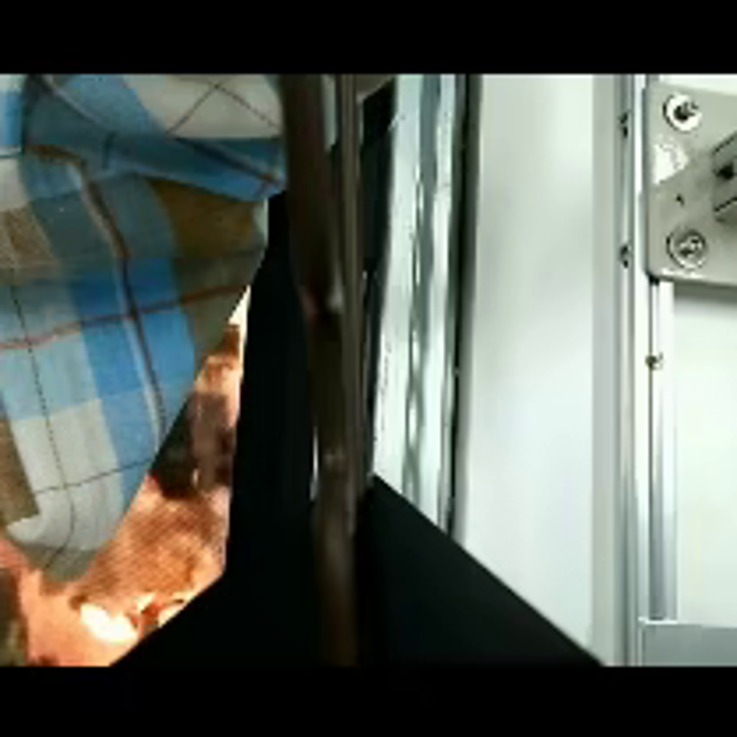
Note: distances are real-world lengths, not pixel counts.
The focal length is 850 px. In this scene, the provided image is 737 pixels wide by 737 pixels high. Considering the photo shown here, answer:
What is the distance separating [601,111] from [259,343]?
0.212m

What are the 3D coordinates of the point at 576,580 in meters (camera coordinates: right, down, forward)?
(0.094, 0.096, 0.384)

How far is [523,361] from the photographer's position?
0.399 meters

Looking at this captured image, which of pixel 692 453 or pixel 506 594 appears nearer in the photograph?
pixel 506 594

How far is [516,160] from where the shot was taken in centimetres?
41.8

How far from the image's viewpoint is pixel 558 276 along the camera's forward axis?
411 millimetres

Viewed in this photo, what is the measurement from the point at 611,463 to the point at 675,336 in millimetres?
72

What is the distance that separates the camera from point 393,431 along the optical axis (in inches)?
14.89

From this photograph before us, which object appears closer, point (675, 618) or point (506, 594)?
point (506, 594)

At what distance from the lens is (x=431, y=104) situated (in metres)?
0.416

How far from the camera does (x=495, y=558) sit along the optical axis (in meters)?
0.377

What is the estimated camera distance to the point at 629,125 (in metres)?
0.424

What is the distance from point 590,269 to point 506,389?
0.076m

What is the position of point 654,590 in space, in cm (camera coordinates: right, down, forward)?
(12.9, 10.1, 38.6)

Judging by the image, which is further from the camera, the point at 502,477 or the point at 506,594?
the point at 502,477

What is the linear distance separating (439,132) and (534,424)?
0.486ft

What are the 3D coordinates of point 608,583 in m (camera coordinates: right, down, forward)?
(0.107, 0.096, 0.380)

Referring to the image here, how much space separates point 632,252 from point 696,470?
0.108 metres

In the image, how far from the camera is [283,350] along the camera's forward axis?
0.374m

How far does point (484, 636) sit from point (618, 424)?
30.7 centimetres

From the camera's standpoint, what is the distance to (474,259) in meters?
0.404
